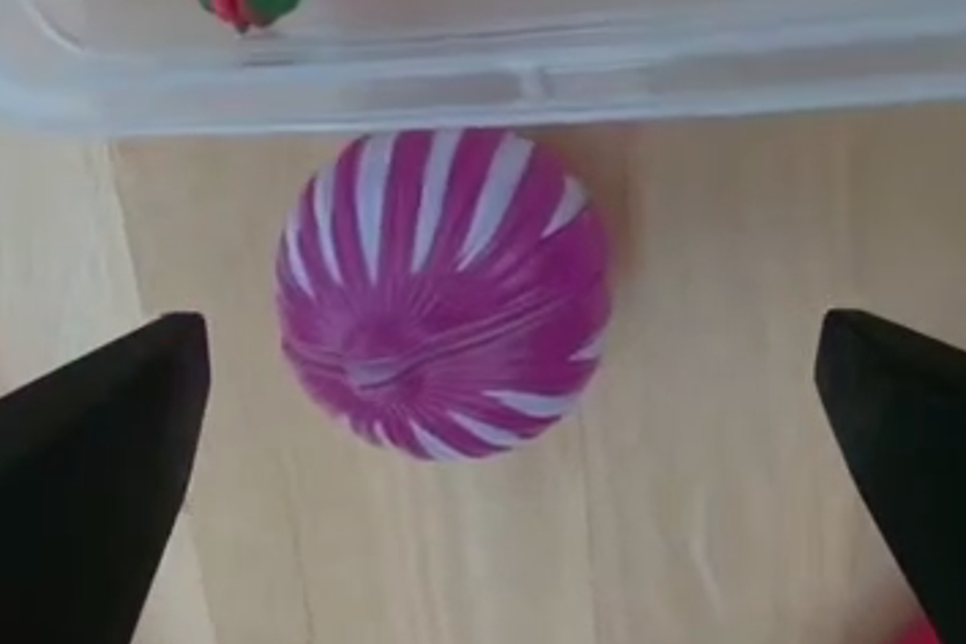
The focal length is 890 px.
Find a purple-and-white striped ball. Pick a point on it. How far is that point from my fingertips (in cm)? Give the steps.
Where the fingertips would meet: pixel (522, 360), depth: about 11.0 cm
Purple-and-white striped ball: pixel (443, 255), depth: about 12.1 cm
Forward = object depth - fingertip depth = 12.1 - 11.0 = 1.1 cm
Right of the fingertips: about -1.0 cm
Down from the fingertips: about -1.2 cm
Total distance = sqrt(forward^2 + right^2 + down^2) = sqrt(1.1^2 + (-1.0)^2 + (-1.2)^2) = 1.9 cm
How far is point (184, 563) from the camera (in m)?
0.21
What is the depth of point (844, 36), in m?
0.13
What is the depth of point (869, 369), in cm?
9.6
